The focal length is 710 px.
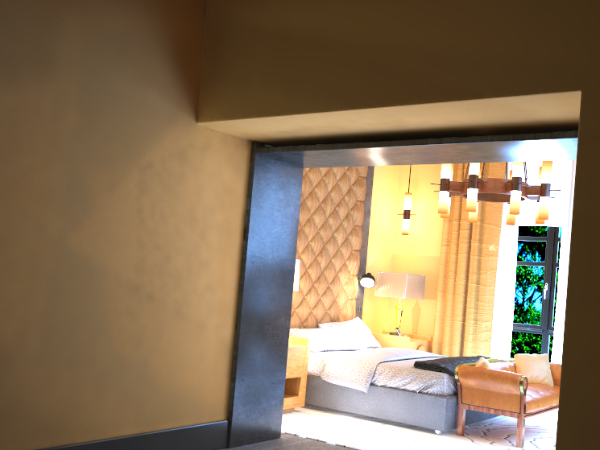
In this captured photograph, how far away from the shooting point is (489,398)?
5.90 metres

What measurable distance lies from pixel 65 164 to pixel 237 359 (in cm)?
186

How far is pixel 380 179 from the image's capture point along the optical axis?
354 inches

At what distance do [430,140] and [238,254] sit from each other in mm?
1629

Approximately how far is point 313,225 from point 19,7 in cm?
437

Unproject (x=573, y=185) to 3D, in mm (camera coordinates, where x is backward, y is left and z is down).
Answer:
(-7877, -3056, -444)

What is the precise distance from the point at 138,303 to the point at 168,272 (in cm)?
30

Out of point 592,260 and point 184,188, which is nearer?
point 592,260

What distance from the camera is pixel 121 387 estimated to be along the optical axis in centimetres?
431

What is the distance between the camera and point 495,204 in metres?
8.32

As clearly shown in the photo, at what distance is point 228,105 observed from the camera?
4.63 meters

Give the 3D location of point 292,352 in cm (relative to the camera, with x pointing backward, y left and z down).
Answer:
(-647, 7, 116)

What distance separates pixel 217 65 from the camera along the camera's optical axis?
472 centimetres

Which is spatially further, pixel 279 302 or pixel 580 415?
pixel 279 302

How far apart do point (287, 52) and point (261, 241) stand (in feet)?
4.82

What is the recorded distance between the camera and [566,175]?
7.94 metres

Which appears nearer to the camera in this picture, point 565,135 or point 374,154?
point 565,135

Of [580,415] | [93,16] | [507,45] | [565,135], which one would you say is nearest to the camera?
[580,415]

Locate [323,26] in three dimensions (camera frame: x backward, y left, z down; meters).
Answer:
(-4.24, -0.14, -1.16)

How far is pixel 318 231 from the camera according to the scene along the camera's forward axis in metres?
7.84

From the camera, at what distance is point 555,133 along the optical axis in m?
3.88

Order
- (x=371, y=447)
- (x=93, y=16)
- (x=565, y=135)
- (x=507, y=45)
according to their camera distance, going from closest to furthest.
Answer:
(x=507, y=45)
(x=565, y=135)
(x=93, y=16)
(x=371, y=447)

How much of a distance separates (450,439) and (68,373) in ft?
10.7
